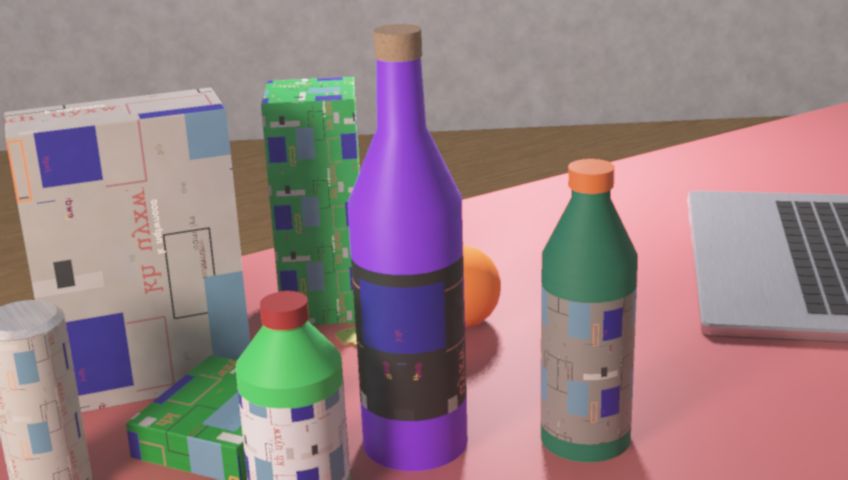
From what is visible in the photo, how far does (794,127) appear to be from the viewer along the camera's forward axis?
1.488 m

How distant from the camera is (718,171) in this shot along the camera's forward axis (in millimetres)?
1347

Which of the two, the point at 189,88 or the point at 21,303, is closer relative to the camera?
the point at 21,303

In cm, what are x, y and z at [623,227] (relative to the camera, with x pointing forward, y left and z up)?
(77.2, -13.2, 0.8)

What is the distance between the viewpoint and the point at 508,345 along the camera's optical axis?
975 millimetres

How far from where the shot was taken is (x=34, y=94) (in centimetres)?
403.4

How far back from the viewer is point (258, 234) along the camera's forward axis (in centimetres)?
331.1

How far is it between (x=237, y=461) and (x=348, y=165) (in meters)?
0.281

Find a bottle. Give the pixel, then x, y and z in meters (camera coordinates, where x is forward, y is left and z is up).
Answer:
[292, 397], at (0.727, 0.082, -0.098)

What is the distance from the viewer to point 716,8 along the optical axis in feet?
13.155

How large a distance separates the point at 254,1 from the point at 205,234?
3.190 metres

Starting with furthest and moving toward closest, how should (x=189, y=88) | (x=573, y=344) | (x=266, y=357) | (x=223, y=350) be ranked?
(x=189, y=88) → (x=223, y=350) → (x=573, y=344) → (x=266, y=357)

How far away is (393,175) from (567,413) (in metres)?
0.209

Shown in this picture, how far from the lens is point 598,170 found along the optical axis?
0.755 metres

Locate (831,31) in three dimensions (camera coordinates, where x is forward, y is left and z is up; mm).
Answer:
(4057, -1416, 724)

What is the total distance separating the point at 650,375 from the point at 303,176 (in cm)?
32.4

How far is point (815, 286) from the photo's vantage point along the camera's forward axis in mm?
1029

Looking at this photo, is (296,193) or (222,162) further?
(296,193)
